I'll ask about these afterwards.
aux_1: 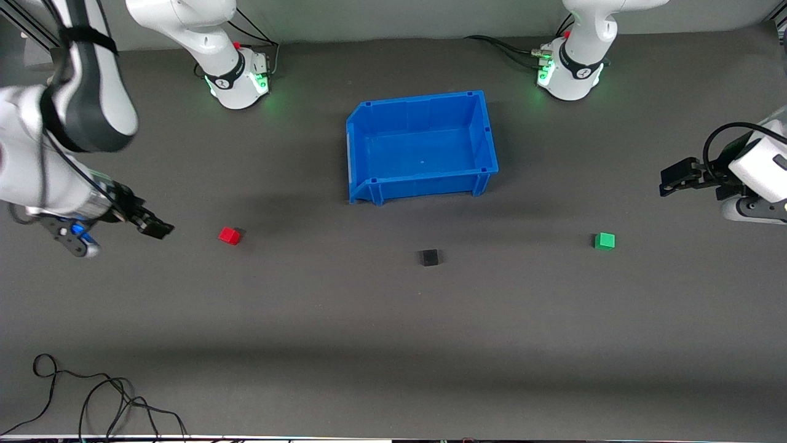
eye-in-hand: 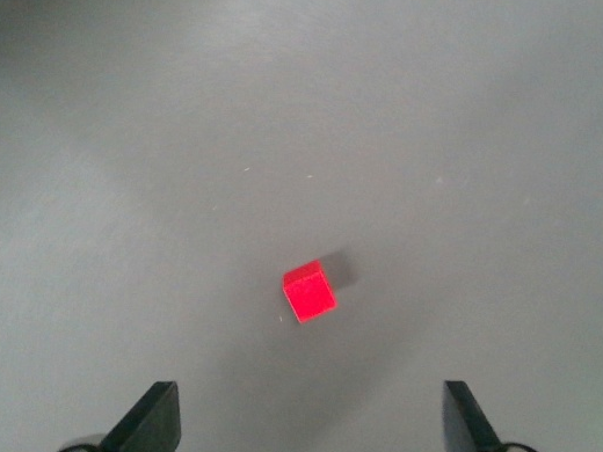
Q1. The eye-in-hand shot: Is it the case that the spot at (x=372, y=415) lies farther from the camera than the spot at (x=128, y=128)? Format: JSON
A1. {"result": true}

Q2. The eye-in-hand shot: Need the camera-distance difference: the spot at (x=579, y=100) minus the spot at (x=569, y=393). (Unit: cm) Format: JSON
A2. {"result_cm": -6.2}

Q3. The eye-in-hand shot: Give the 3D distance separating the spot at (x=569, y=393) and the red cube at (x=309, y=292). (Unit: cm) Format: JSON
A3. {"result_cm": 31.3}

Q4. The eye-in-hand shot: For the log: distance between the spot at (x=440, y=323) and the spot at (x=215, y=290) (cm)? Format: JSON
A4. {"result_cm": 22.1}

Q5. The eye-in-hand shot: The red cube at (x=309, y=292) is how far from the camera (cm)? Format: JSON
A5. {"result_cm": 38.2}

